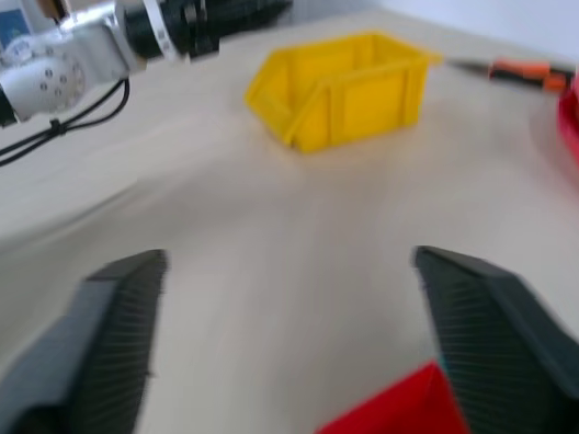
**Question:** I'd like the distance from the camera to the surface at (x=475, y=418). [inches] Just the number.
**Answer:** 3.0

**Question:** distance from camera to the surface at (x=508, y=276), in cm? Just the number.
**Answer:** 7.8

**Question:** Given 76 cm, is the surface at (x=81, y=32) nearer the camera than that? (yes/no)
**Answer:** Yes.

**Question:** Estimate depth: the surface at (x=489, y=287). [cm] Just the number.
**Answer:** 7.5

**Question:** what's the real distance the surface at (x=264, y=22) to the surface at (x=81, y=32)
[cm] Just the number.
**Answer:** 14.4

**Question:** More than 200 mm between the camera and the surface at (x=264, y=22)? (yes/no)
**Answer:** Yes.

